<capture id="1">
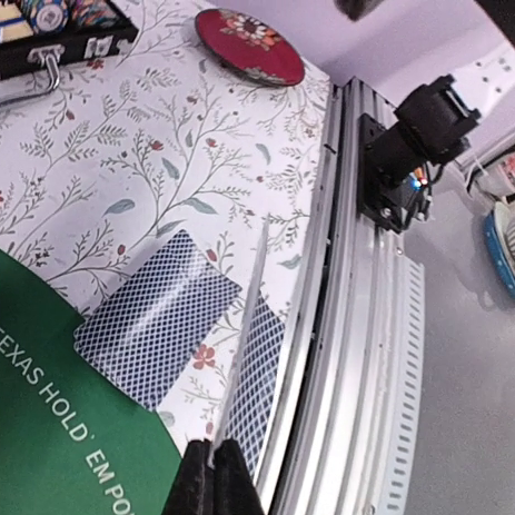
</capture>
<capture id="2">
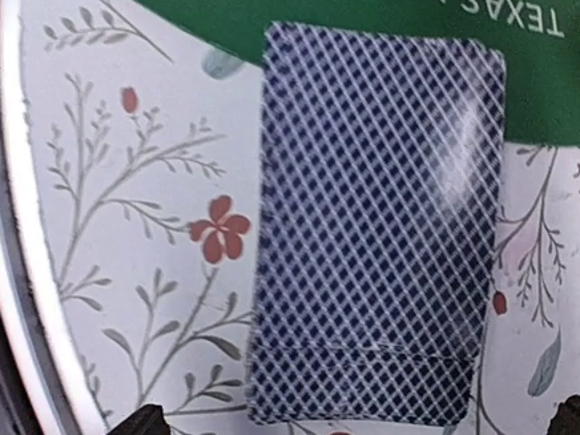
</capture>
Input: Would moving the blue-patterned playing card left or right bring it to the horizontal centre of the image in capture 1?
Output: Right
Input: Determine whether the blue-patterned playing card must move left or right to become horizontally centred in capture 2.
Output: Left
